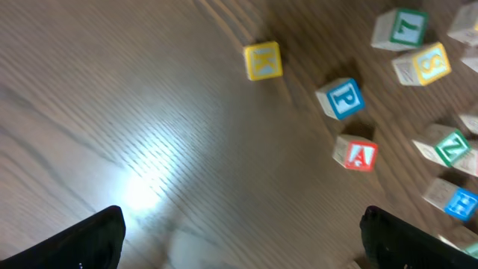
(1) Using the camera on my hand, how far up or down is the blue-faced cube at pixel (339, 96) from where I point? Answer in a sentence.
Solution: The vertical component of the blue-faced cube at pixel (339, 96)'s offset from the gripper axis, in the wrist image, is 0.005m up.
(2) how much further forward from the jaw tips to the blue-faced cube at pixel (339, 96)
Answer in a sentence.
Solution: Depth-wise, along the approach, the blue-faced cube at pixel (339, 96) lies in front of the fingers by 0.151m.
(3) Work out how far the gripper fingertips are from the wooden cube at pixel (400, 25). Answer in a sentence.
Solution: The straight-line distance between the gripper tips and the wooden cube at pixel (400, 25) is 0.230m.
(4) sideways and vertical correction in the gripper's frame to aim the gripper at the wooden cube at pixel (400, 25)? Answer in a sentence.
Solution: The sideways and vertical offset from the gripper's axis to the wooden cube at pixel (400, 25) is 0.144m right and 0.066m up.
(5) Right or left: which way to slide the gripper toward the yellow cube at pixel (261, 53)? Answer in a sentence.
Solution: For alignment with the yellow cube at pixel (261, 53), the direction of travel is right.
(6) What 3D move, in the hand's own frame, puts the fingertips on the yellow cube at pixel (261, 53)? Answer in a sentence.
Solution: Using the gripper's own axes, the move from the fingertips to the yellow cube at pixel (261, 53) is 0.019m right, 0.042m up and 0.158m forward.
